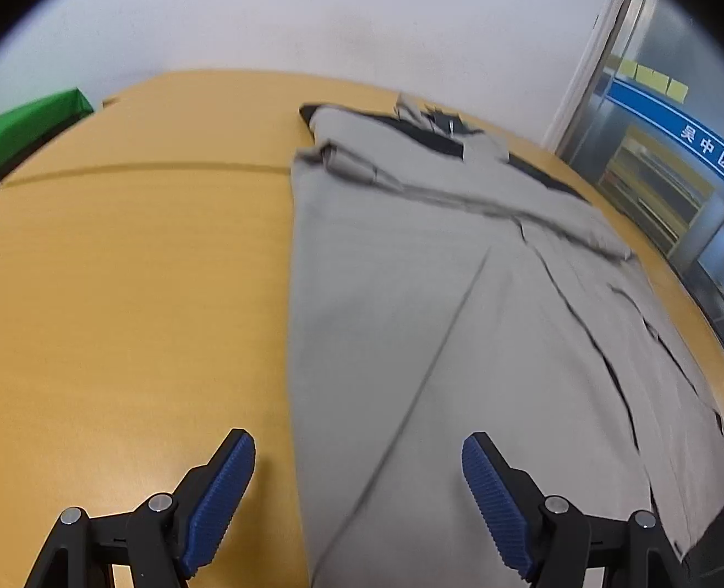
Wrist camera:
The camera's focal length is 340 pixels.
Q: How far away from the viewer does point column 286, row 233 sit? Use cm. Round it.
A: Point column 286, row 233 appears at a camera distance of 26 cm.
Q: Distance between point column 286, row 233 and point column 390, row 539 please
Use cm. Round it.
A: Between point column 286, row 233 and point column 390, row 539, the distance is 22 cm.
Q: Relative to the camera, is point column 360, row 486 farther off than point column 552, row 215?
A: no
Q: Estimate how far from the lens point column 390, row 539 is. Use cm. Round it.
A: The distance between the lens and point column 390, row 539 is 12 cm.
